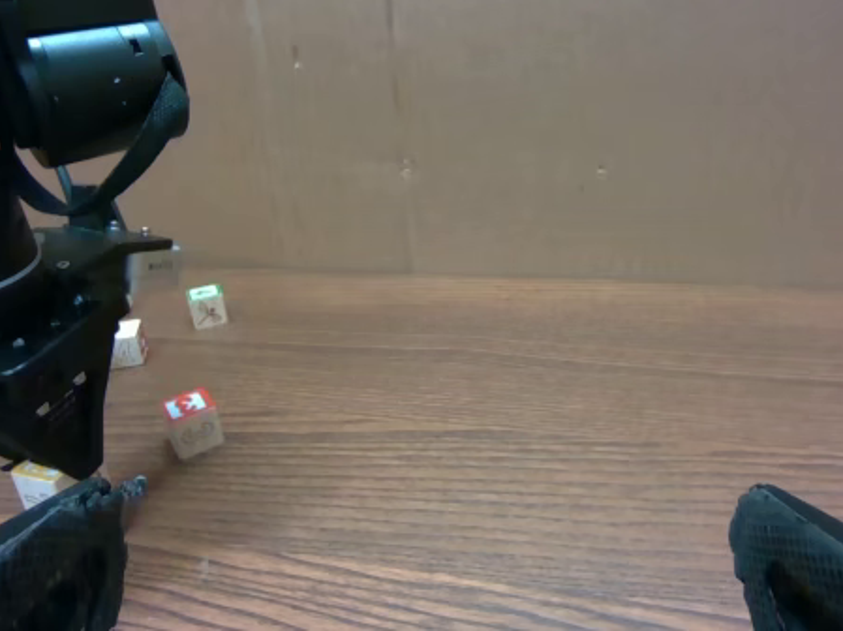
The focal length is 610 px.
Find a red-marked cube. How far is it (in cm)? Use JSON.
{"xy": [192, 415], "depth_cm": 39.3}
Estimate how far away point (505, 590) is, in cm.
29.6
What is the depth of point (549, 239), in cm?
61.0
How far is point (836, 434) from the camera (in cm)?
38.6
